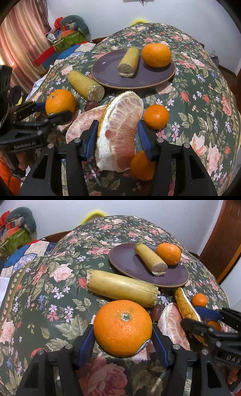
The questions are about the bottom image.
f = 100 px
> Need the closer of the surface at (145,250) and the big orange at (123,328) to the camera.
The big orange at (123,328) is nearer the lens.
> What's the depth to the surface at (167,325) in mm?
The surface at (167,325) sits about 119 mm away.
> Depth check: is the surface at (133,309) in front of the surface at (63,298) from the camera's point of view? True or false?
true
